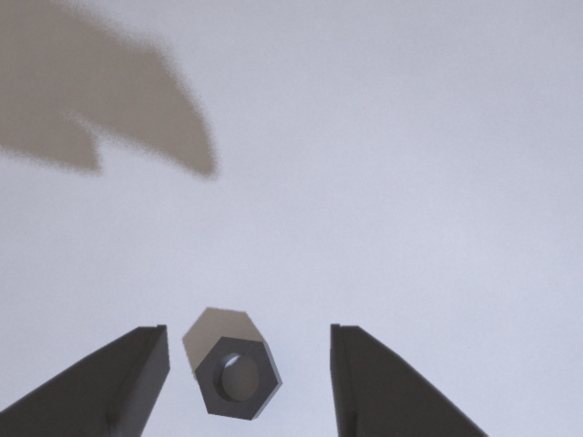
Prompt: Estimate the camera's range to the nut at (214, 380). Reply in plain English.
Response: From where the picture was taken, the nut at (214, 380) is about 172 millimetres away.

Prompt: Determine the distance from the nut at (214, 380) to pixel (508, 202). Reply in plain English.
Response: The Euclidean distance from the nut at (214, 380) to pixel (508, 202) measures 129 millimetres.

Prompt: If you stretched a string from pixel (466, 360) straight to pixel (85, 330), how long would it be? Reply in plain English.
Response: The actual distance between pixel (466, 360) and pixel (85, 330) is close to 144 millimetres.

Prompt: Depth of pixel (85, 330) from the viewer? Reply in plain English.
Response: The distance between the lens and pixel (85, 330) is 194 millimetres.

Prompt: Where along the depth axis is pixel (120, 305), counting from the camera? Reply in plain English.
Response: Seen from the camera, pixel (120, 305) lies at a depth of 195 millimetres.

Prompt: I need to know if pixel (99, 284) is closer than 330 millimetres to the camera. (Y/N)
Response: Y

